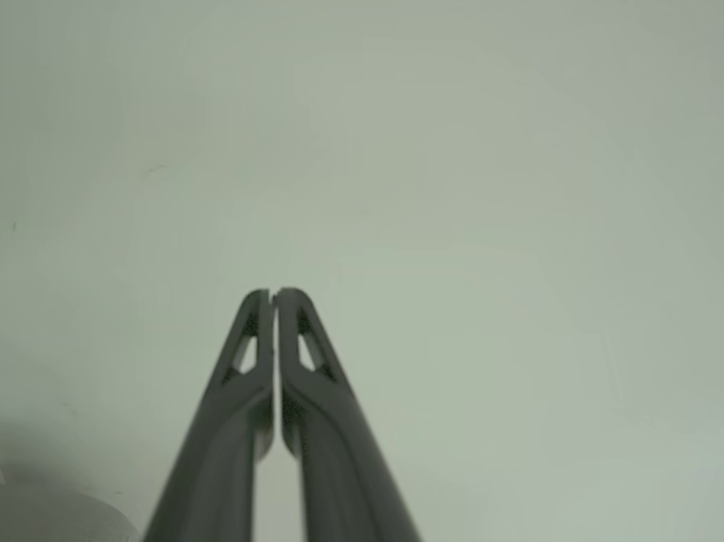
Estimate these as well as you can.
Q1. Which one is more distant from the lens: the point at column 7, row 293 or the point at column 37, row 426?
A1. The point at column 37, row 426.

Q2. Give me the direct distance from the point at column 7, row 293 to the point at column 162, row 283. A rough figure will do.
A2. 20 cm.

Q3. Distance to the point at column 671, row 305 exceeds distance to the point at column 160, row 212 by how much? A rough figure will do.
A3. 16 cm.

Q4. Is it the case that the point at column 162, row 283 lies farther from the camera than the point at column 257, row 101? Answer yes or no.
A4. Yes.

